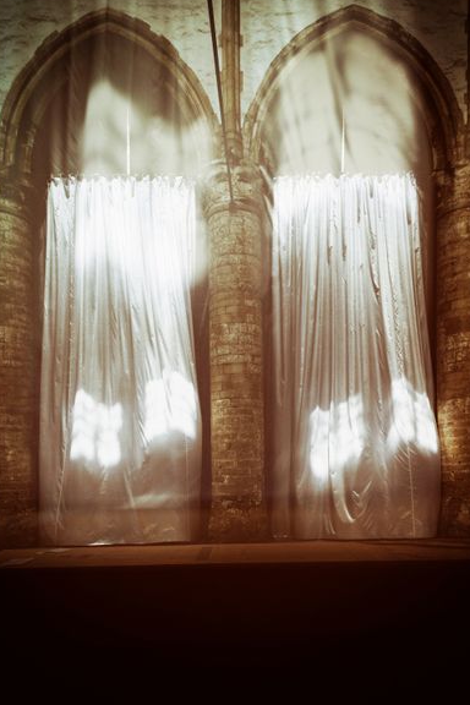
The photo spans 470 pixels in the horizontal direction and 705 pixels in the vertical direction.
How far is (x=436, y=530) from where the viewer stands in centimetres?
666

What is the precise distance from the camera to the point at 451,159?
7022 mm

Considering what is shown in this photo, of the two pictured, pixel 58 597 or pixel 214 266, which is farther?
pixel 214 266

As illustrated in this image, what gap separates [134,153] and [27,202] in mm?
1565

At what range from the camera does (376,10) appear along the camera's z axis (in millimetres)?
7189

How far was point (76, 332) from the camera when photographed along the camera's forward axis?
273 inches

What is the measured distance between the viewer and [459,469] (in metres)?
6.63

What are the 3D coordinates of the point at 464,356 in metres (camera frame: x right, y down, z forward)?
(2.87, 0.05, 6.73)

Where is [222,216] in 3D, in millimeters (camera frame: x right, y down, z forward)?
(-164, -1737, 6815)

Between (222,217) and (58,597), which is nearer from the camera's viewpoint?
(58,597)

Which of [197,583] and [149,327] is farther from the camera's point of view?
[149,327]

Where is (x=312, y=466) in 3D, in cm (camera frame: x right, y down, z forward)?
(98, 145, 680)

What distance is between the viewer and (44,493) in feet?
22.1

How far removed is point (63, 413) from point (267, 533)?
2.97 m

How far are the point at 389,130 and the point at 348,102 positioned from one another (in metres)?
0.69

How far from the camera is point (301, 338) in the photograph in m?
7.04

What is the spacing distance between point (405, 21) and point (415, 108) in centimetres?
113

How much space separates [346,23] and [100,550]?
7429 millimetres

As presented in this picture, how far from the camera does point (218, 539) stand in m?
6.42

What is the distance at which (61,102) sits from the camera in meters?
7.33

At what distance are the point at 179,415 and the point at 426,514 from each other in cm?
331
